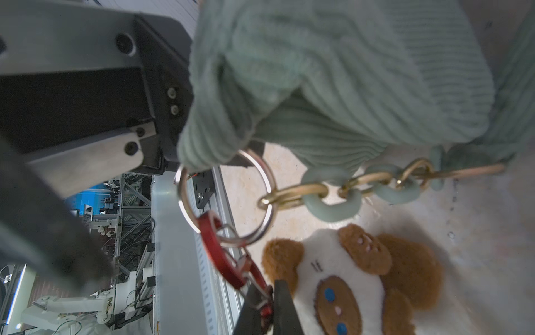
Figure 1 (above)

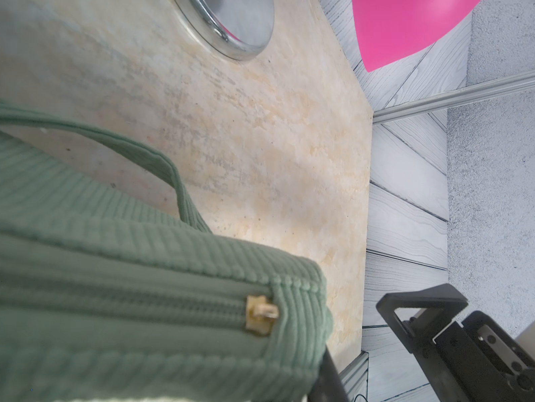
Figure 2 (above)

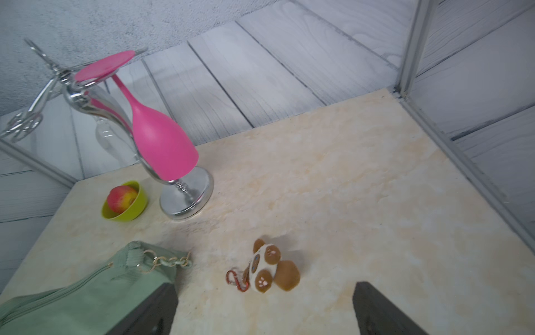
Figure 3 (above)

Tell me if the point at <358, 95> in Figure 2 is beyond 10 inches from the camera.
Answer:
yes
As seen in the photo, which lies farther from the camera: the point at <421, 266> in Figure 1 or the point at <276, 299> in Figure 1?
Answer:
the point at <421, 266> in Figure 1
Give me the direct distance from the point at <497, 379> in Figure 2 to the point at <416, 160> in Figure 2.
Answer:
23.7 inches
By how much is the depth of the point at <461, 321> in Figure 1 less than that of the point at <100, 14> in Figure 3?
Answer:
11.6 inches
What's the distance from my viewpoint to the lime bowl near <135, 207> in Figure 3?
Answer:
18.6 inches
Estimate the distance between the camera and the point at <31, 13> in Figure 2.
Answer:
6.1 inches
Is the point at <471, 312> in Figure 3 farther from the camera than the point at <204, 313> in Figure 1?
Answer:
no
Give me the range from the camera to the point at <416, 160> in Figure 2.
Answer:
24.1 inches
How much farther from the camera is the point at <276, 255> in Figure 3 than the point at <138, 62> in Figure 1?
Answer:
8.3 inches
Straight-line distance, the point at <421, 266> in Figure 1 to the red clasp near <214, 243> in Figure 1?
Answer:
4.2 inches
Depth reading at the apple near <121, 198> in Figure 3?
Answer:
18.2 inches
